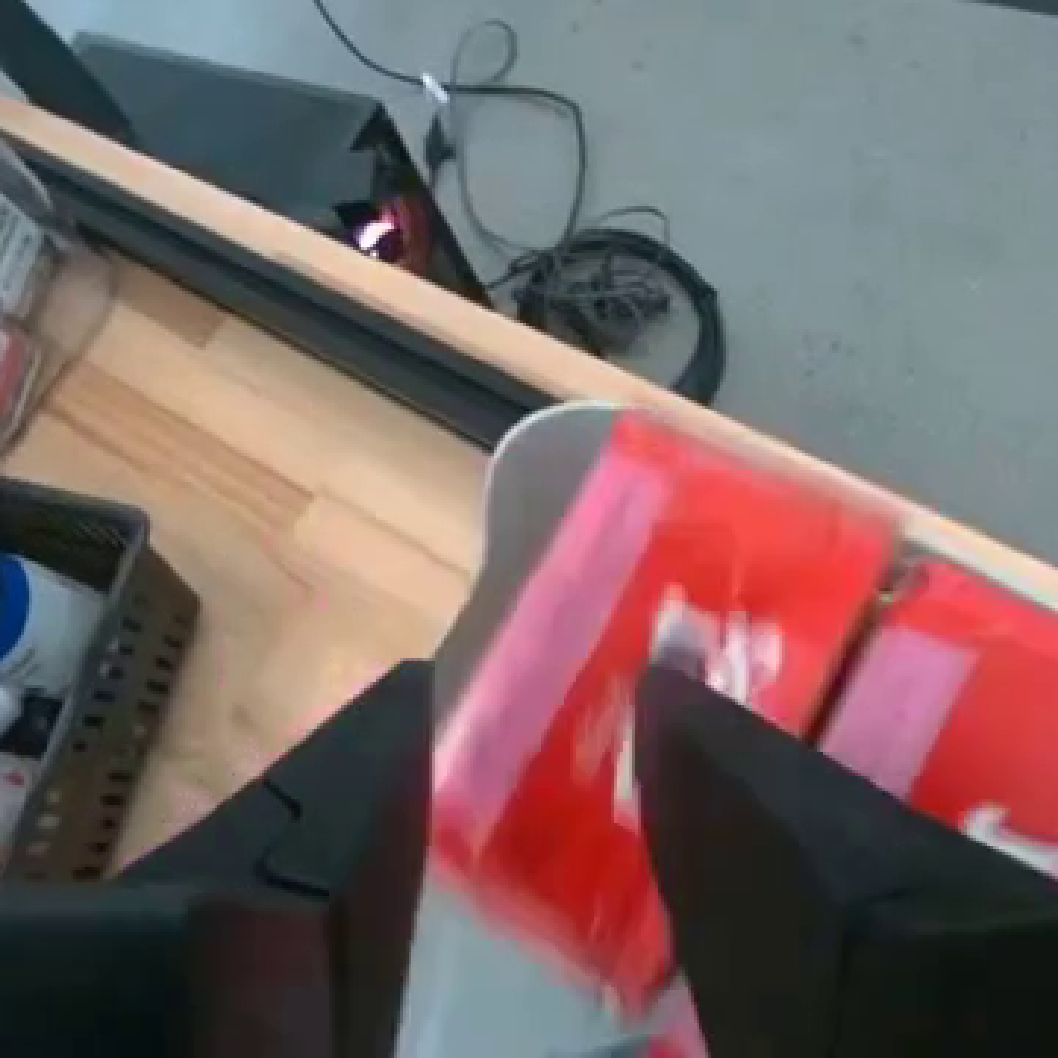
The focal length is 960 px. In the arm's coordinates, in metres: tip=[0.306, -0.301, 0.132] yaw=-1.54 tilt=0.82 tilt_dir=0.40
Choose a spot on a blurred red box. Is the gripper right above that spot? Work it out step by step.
Blurred red box: pixel (565, 712)
Going straight down, the gripper lands at: (586, 719)
Error right in the picture ~ -0.003 m
Error up in the picture ~ 0.001 m
Picture right, in the arm's axes = (cos(yaw), sin(yaw)) = (cos(-1.54), sin(-1.54)) = (0.031, -1.000)
Picture up, in the arm's axes = (-sin(yaw), cos(yaw)) = (1.000, 0.031)
Move = error right * picture right + error up * picture up = -0.003 * (0.031, -1.000) + 0.001 * (1.000, 0.031) = (0.001, 0.003) m
Goal = tip + move = (0.306, -0.301) + (0.001, 0.003) = (0.307, -0.298) m
Distance to move = sqrt(0.001**2 + 0.003**2) = 0.003 m
Lined up (within 0.02 m)? 0.003 < 0.02, so yes
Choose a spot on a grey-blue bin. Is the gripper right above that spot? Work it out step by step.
Grey-blue bin: pixel (542, 483)
Going straight down, the gripper lands at: (586, 719)
Error right in the picture ~ -0.020 m
Error up in the picture ~ 0.060 m
Picture right, in the arm's axes = (cos(yaw), sin(yaw)) = (cos(-1.54), sin(-1.54)) = (0.031, -1.000)
Picture up, in the arm's axes = (-sin(yaw), cos(yaw)) = (1.000, 0.031)
Move = error right * picture right + error up * picture up = -0.020 * (0.031, -1.000) + 0.060 * (1.000, 0.031) = (0.059, 0.022) m
Goal = tip + move = (0.306, -0.301) + (0.059, 0.022) = (0.365, -0.279) m
Distance to move = sqrt(0.059**2 + 0.022**2) = 0.063 m
Lined up (within 0.02 m)? 0.063 >= 0.02, so no
